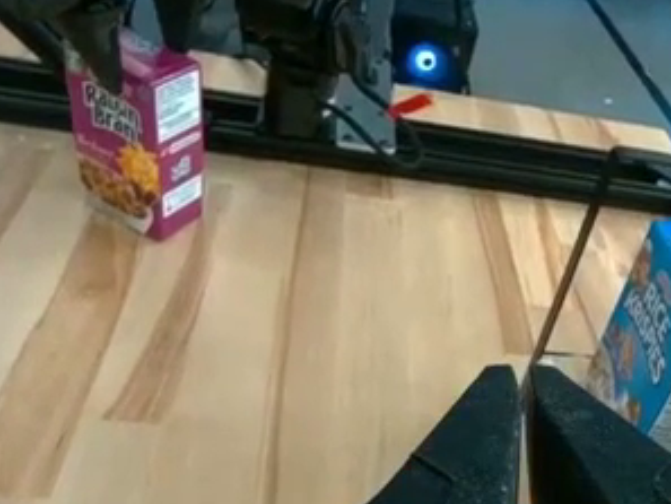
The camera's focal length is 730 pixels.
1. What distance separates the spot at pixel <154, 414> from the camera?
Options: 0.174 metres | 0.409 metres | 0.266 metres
0.409 metres
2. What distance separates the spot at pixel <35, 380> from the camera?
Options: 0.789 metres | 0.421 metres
0.421 metres
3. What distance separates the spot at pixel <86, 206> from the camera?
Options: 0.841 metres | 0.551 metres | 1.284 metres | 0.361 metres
0.551 metres
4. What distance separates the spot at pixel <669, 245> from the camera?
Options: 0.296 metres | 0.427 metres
0.296 metres
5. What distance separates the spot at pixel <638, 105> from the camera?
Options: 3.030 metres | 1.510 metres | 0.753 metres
3.030 metres
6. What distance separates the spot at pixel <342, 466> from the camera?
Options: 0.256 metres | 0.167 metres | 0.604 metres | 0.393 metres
0.393 metres
